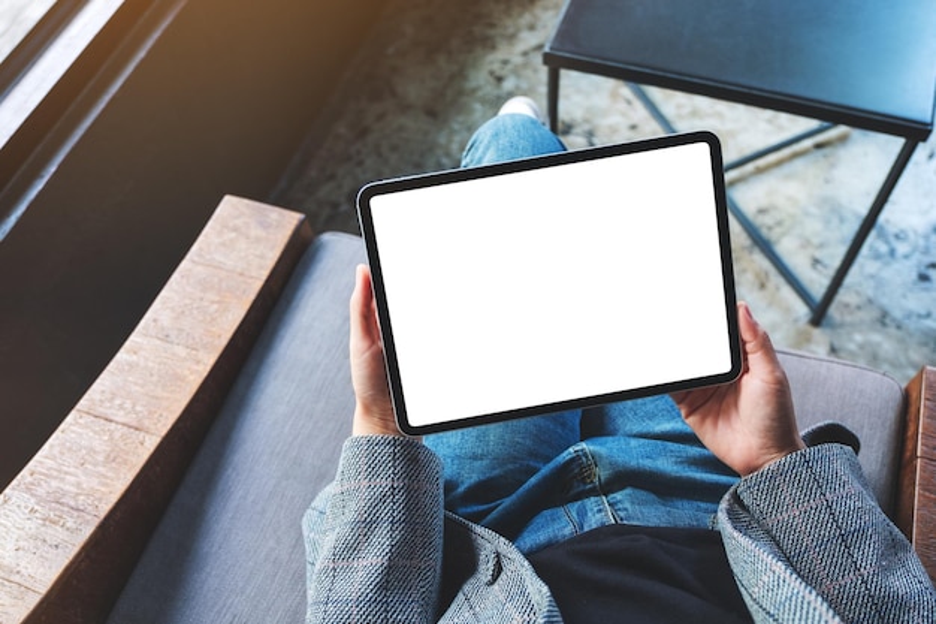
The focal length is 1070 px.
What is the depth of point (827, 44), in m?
1.149
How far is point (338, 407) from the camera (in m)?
0.970
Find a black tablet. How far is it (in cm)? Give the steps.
Position in the image: (552, 280)
Endpoints: (379, 316), (728, 247)
Size in pixels = sqrt((728 - 379)**2 + (316 - 247)**2) = 356 px
Physical size ~ 26.8 cm
Depth = focal length * physical size / size in pixels = 1070 * 26.8 / 356 = 80.6 cm
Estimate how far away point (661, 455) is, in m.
0.885
